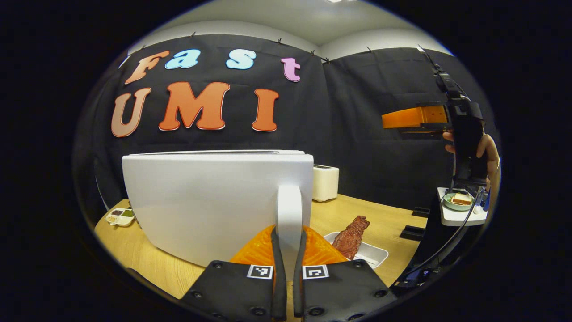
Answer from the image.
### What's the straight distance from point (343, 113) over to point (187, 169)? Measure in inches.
42.9 inches

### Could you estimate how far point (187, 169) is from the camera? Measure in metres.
0.122 metres

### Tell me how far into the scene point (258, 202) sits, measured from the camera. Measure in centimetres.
13.2 centimetres

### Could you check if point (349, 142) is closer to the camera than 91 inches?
yes

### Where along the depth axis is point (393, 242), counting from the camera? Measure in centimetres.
25.0 centimetres

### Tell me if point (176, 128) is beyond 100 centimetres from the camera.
no

